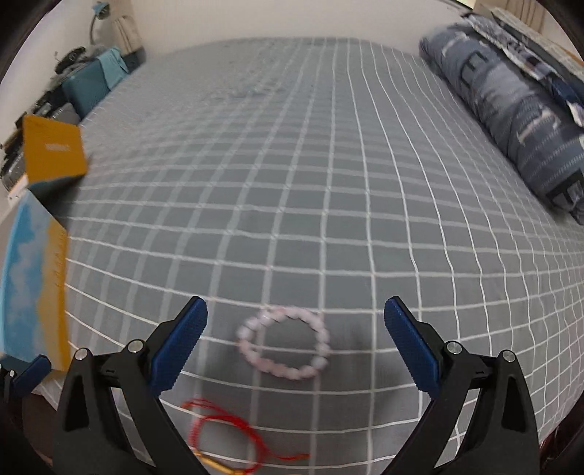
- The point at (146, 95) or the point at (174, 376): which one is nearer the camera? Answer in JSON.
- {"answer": "point at (174, 376)"}
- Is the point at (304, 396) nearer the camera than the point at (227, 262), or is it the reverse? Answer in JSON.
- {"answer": "point at (304, 396)"}
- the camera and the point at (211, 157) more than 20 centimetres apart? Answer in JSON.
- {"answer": true}
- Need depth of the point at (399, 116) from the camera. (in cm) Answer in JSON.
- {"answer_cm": 41.5}
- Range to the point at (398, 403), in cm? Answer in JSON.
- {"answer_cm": 14.3}
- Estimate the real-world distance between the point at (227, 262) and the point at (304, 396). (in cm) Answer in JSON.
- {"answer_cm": 14.4}
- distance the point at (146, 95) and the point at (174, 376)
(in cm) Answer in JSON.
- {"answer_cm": 85.4}
